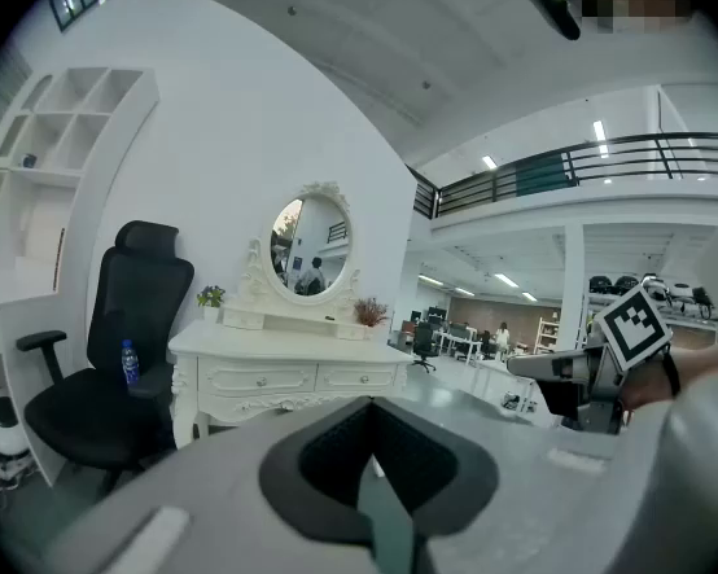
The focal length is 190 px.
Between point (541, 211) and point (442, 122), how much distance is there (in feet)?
9.69

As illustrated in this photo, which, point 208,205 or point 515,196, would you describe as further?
point 515,196

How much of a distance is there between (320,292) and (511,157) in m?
4.67

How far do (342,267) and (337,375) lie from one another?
2.130 ft

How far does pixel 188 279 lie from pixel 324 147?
3.401 feet

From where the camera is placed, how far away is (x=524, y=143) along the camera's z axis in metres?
2.58

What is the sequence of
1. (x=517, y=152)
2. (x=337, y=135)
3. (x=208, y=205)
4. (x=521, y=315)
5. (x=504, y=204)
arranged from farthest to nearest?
(x=521, y=315)
(x=517, y=152)
(x=504, y=204)
(x=337, y=135)
(x=208, y=205)

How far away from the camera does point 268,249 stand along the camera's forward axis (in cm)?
91.8

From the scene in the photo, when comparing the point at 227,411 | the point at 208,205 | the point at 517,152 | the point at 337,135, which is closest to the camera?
the point at 227,411

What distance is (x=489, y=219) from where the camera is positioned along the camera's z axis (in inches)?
100.04

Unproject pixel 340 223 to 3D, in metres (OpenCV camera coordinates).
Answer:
(-0.114, -0.382, 1.146)

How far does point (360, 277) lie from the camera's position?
1.21 m

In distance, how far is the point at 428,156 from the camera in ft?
11.86

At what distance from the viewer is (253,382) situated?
1.745 ft

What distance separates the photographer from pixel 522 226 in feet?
6.91

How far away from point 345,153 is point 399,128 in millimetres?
3895

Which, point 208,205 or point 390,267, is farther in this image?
point 390,267

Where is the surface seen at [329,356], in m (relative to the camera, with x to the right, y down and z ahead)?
(-0.109, 0.259, 0.692)

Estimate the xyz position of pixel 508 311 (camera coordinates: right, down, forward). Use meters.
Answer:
(4.642, 0.720, 5.111)

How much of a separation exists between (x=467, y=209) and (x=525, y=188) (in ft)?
3.21

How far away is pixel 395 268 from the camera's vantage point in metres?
1.38

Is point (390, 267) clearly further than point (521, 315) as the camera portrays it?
No

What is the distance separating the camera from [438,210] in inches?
138.12
